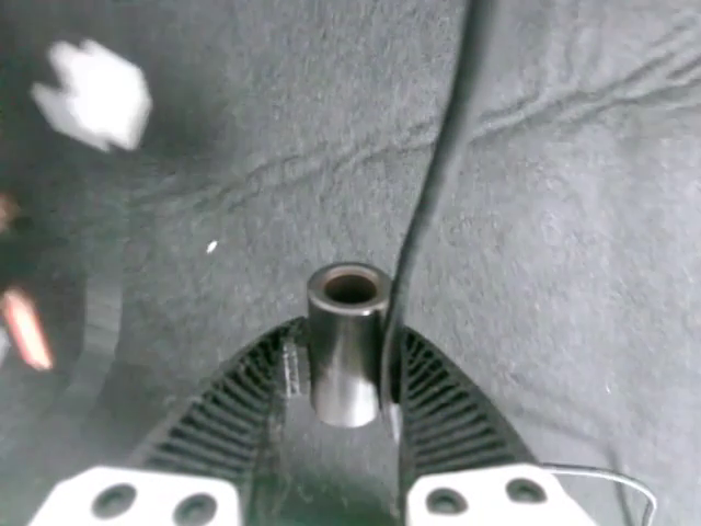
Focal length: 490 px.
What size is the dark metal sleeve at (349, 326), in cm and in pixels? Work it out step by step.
True size ≈ 4.1 cm
Endpoints: (349, 263), (349, 426)
Size in pixels = 426 - 263 = 163 px
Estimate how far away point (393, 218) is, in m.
0.193
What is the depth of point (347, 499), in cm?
26.4
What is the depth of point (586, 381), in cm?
22.6
